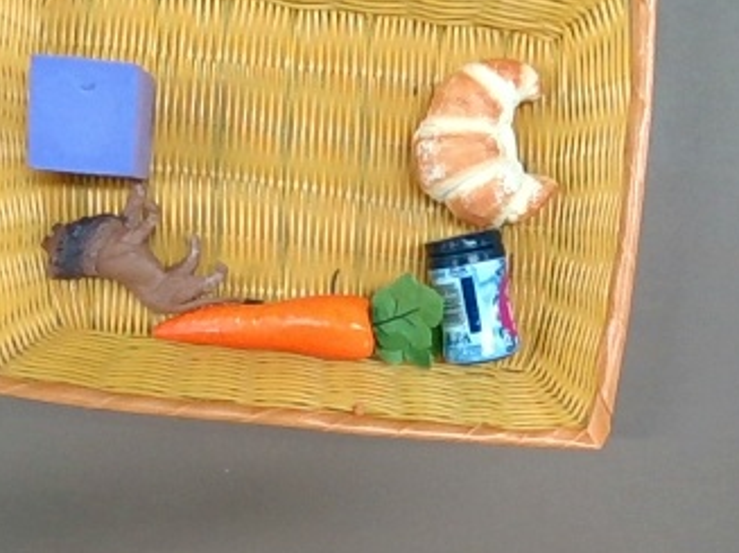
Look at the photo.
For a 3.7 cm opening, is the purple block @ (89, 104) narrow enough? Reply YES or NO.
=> NO
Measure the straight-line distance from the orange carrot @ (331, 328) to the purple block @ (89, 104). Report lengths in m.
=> 0.187 m
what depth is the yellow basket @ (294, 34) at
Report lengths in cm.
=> 53.6 cm
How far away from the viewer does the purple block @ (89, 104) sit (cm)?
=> 48.5 cm
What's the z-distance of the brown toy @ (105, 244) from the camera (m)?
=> 0.532 m
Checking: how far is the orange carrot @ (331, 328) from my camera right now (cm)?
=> 54.1 cm
